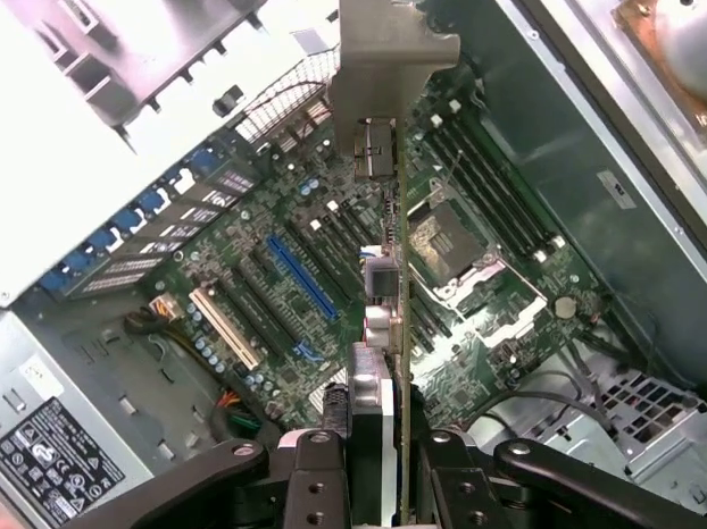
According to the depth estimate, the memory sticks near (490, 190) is 39.4 centimeters from the camera.
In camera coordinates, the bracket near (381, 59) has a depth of 9.3 centimeters.
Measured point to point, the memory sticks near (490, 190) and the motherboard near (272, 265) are 20.4 centimeters apart.
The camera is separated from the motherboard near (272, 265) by 39.8 centimeters.
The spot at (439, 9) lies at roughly 28.7 centimeters from the camera.
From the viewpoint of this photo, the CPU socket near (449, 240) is 39.6 centimeters away.
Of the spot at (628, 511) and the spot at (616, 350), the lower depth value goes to the spot at (628, 511).
